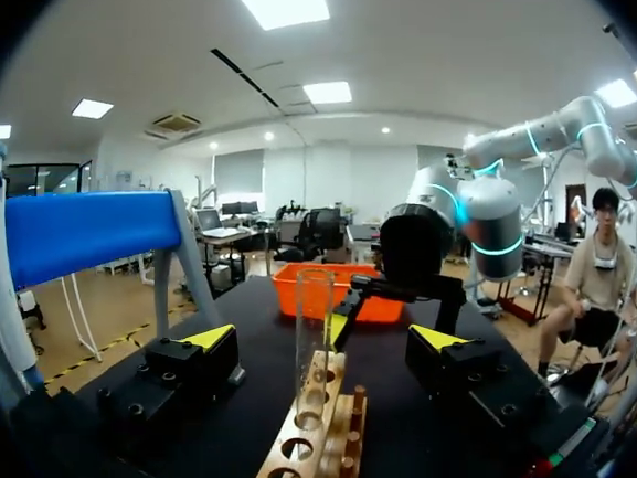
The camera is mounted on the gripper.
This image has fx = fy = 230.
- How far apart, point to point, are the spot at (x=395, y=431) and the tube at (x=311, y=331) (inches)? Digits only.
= 8.2
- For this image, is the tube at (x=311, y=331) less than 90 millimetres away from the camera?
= no
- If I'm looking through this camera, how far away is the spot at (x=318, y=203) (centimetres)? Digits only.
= 528.0
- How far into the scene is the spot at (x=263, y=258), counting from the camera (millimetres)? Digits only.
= 4272
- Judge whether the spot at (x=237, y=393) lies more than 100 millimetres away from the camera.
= yes
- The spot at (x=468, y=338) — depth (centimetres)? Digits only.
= 36.9
